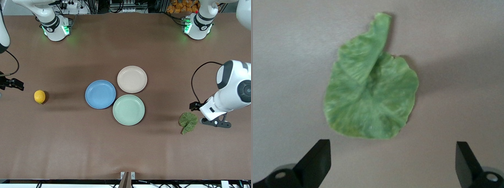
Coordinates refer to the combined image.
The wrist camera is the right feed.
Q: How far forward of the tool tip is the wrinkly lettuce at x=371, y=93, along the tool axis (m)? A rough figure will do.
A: 0.08m
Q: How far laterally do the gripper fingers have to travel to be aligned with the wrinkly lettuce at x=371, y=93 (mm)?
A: 31mm to the left
